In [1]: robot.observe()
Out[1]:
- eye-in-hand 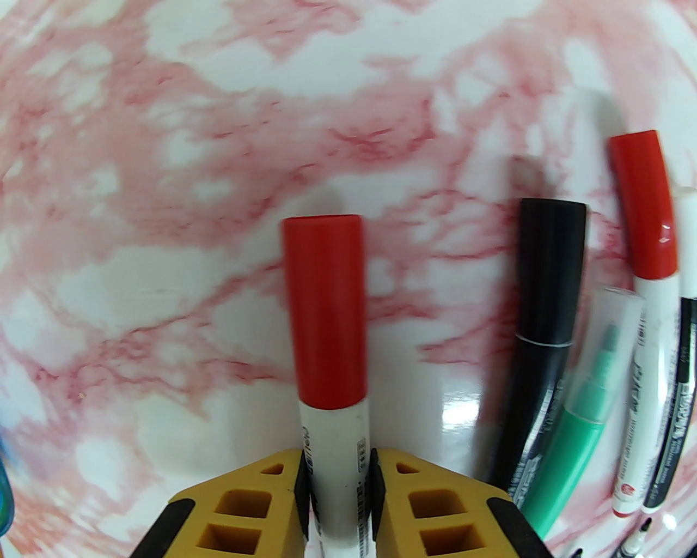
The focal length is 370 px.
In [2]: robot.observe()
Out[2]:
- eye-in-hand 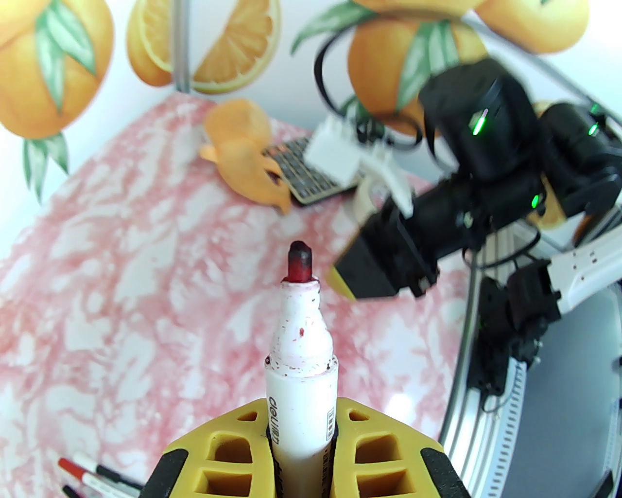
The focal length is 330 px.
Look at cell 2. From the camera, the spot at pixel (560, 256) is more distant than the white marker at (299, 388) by 239 mm.
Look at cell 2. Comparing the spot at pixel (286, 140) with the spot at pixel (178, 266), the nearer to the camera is the spot at pixel (178, 266).
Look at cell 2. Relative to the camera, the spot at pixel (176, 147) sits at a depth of 541 mm.
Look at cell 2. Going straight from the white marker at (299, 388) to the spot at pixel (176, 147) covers 573 mm.
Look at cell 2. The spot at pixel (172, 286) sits 393 mm from the camera.
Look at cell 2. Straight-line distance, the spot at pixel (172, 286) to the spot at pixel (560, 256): 487 mm.
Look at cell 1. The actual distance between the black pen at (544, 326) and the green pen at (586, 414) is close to 35 mm.
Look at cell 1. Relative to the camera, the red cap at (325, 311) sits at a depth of 67 mm.
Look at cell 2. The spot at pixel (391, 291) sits 252 mm from the camera.
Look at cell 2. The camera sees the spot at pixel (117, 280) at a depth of 382 mm.
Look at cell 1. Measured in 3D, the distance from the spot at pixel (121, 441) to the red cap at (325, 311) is 86 mm.
